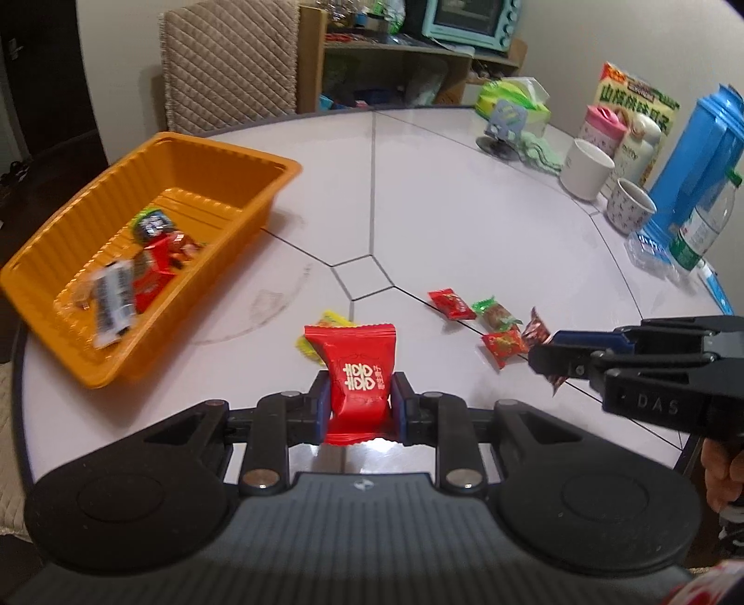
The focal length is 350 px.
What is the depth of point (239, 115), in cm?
97.7
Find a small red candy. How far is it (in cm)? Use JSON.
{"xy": [451, 305], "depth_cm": 30.1}
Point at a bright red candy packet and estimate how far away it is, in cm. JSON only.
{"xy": [355, 372], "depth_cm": 15.0}
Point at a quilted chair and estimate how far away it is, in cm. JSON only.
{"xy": [232, 61], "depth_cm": 83.3}
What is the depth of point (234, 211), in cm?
36.4
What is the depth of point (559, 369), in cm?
17.1
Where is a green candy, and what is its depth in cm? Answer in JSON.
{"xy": [495, 317], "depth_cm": 30.0}
